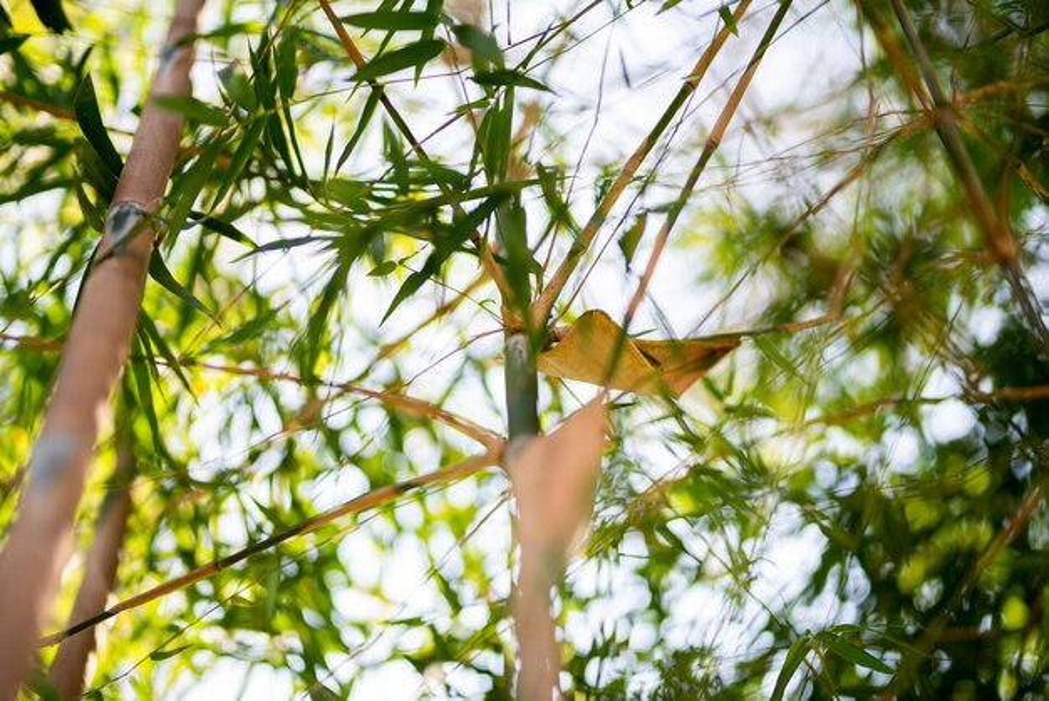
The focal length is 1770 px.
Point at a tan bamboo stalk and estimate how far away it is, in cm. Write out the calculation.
Pixel: (284, 537)
Edges: (39, 641), (501, 446)
Size in the image = √((501 − 39)² + (641 − 446)²) = 501 px
Real size ≈ 54.8 cm
Distance = focal length × real size / size in the image = 1770 × 54.8 / 501 = 193.6 cm
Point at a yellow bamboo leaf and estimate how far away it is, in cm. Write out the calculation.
Pixel: (632, 358)
Edges: (542, 353), (734, 347)
Size in the image = √((734 − 542)² + (353 − 347)²) = 192 px
Real size ≈ 19.4 cm
Distance = focal length × real size / size in the image = 1770 × 19.4 / 192 = 178.8 cm
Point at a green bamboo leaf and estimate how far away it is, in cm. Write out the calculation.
Pixel: (444, 250)
Edges: (379, 322), (500, 193)
Size in the image = √((500 − 379)² + (322 − 193)²) = 177 px
Real size ≈ 17.5 cm
Distance = focal length × real size / size in the image = 1770 × 17.5 / 177 = 175.0 cm
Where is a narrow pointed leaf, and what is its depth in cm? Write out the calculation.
Pixel: (96, 126)
Edges: (81, 81), (116, 175)
Size in the image = √((116 − 81)² + (175 − 81)²) = 100 px
Real size ≈ 10.3 cm
Distance = focal length × real size / size in the image = 1770 × 10.3 / 100 = 182.3 cm
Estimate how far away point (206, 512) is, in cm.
250.1
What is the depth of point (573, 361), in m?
1.758
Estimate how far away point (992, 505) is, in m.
2.374
